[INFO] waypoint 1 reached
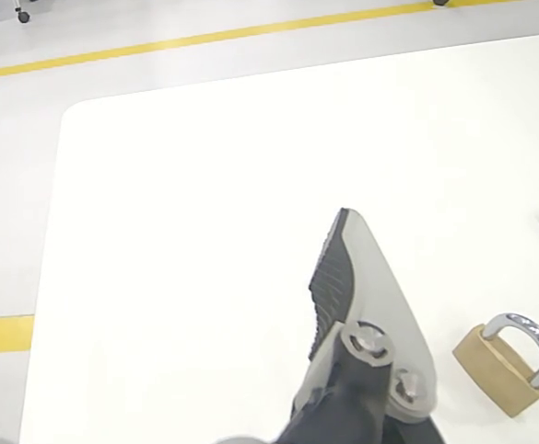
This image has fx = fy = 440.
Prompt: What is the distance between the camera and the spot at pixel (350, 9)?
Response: 2.314 m.

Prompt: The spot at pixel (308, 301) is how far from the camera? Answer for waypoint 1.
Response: 0.336 m.

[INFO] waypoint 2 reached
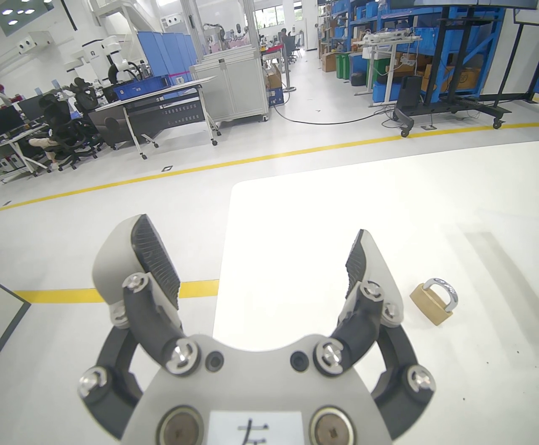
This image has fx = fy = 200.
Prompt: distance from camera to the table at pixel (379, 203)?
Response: 0.398 m.

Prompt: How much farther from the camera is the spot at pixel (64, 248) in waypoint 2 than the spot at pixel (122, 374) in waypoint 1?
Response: 1.466 m.

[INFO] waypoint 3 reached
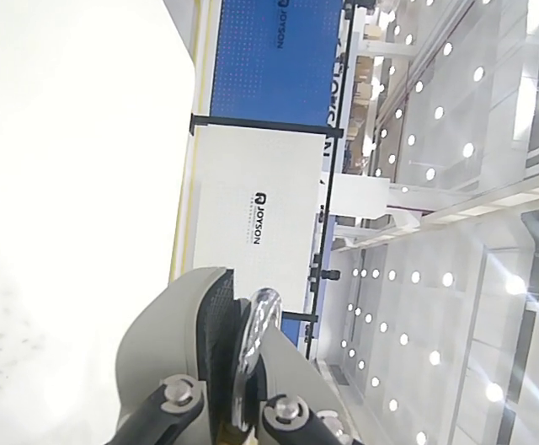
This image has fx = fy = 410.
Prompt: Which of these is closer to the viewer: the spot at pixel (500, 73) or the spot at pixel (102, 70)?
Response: The spot at pixel (102, 70).

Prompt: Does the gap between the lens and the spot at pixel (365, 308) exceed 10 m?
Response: No.

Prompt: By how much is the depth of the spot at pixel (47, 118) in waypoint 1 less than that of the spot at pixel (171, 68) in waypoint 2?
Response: 4.136 m.

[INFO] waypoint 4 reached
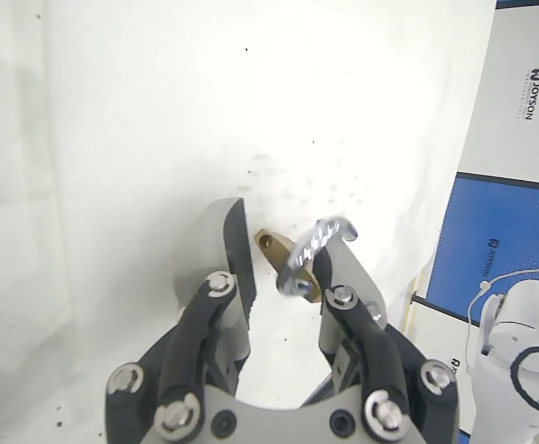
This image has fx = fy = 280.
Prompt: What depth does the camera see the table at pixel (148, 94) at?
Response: 0.101 m.

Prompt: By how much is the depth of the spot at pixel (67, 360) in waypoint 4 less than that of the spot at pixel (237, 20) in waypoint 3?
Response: 3.816 m.

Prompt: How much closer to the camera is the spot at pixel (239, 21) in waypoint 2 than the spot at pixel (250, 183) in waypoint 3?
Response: 1.197 m.

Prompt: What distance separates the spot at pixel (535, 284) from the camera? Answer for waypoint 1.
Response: 0.360 m.

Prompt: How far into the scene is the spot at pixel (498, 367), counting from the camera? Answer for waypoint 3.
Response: 5.812 m.

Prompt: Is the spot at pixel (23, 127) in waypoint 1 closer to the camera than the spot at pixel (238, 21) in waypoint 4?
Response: No.

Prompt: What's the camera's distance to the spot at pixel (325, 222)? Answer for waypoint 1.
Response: 0.384 m.

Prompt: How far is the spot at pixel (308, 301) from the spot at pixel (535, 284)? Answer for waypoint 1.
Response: 0.153 m.

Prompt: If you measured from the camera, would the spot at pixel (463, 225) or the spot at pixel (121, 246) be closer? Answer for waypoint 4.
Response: The spot at pixel (121, 246).

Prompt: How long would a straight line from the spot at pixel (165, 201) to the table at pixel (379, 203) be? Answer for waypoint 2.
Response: 2.000 m.

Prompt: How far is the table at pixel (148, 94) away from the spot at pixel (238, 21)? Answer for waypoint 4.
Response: 0.050 m.

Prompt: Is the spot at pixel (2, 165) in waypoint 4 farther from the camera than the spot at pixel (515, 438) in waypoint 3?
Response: No.

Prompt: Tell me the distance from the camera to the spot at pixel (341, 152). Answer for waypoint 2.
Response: 2.024 m.

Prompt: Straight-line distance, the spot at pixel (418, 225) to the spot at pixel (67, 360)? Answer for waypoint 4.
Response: 0.447 m.

